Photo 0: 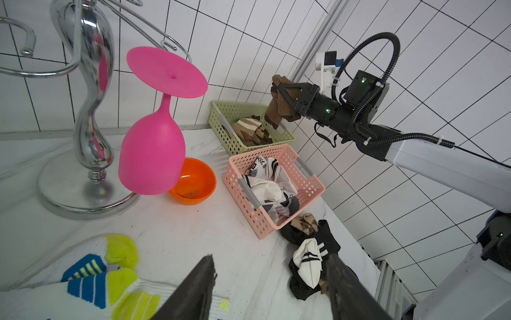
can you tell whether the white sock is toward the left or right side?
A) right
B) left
B
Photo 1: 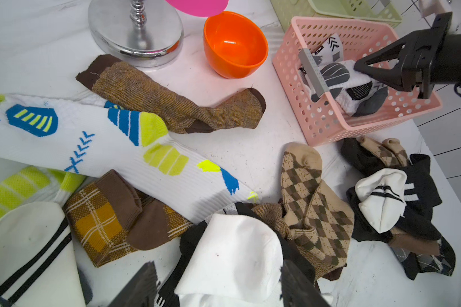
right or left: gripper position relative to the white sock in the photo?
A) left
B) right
A
